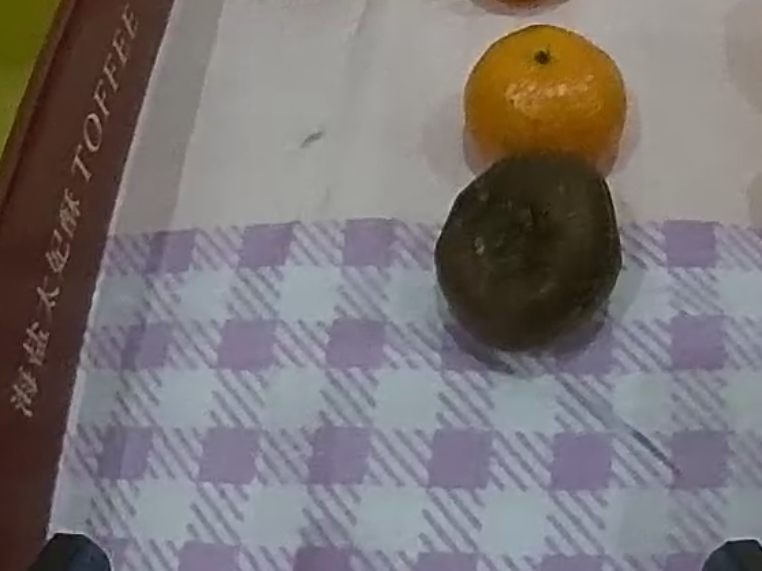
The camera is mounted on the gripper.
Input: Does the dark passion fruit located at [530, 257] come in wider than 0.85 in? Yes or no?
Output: Yes.
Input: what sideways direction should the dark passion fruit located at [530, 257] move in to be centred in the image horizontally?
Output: Left.
